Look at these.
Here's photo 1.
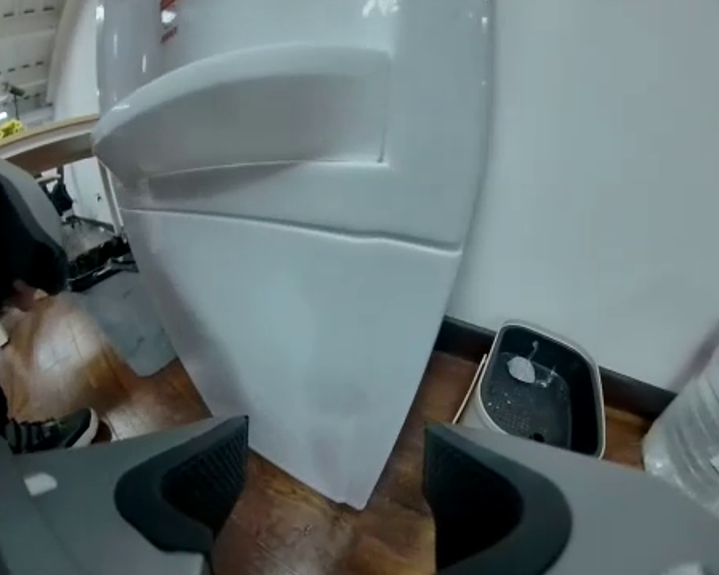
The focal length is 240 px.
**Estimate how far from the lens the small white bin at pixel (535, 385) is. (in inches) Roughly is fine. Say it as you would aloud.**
thirteen inches

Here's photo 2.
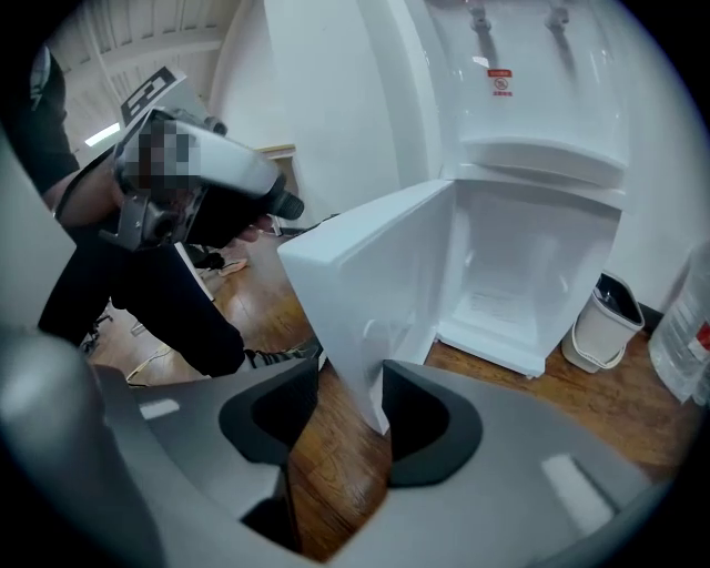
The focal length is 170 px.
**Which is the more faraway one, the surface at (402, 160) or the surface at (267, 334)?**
the surface at (267, 334)

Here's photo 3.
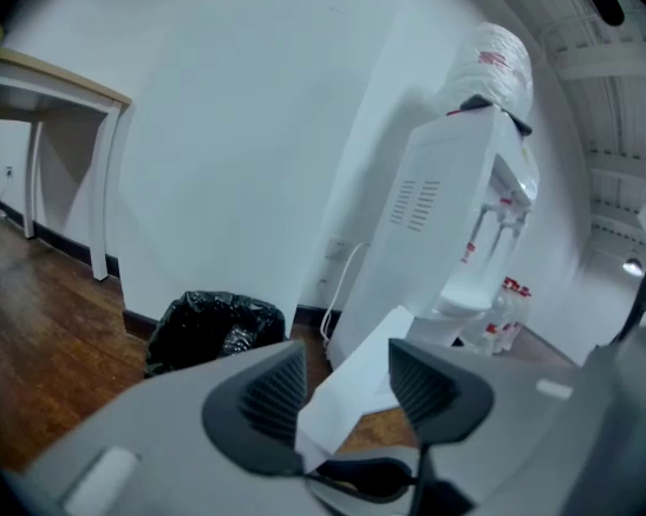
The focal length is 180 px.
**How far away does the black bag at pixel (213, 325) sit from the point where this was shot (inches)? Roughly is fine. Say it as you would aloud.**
twelve inches

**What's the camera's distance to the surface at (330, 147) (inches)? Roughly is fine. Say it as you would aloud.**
thirteen inches

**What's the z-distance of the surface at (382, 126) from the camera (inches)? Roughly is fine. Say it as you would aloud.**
twenty-one inches

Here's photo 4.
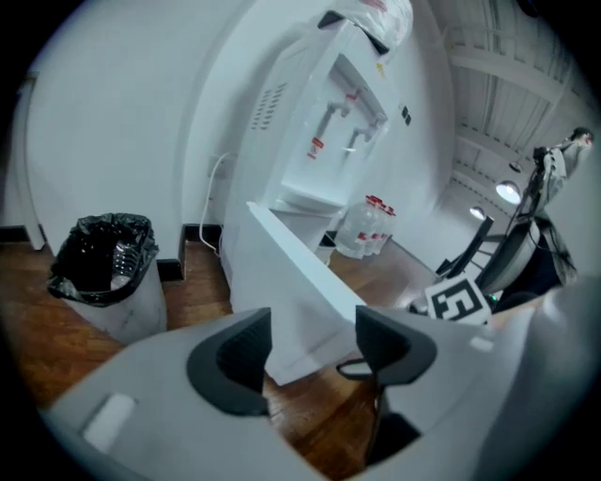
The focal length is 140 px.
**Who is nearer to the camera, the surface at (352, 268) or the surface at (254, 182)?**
the surface at (254, 182)

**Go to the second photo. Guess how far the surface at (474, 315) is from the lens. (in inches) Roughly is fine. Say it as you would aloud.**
fourteen inches

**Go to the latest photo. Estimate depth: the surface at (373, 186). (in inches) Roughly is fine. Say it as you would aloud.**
forty-five inches

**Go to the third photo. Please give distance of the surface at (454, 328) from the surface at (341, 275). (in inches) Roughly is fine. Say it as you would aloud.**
seventeen inches

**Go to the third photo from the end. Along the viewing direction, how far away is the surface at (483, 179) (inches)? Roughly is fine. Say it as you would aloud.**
seven inches

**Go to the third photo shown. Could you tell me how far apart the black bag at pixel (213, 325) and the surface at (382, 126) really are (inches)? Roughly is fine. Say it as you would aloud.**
thirty inches

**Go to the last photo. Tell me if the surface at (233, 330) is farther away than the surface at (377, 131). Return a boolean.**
false

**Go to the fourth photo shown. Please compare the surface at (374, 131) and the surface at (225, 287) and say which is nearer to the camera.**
the surface at (374, 131)

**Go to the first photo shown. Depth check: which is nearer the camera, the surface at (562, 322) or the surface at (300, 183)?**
the surface at (300, 183)

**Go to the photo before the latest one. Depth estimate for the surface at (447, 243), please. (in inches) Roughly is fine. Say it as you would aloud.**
ten inches

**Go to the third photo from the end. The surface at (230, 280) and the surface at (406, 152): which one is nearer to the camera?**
the surface at (406, 152)

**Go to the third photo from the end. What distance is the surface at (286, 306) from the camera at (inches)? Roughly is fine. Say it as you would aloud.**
twenty-seven inches

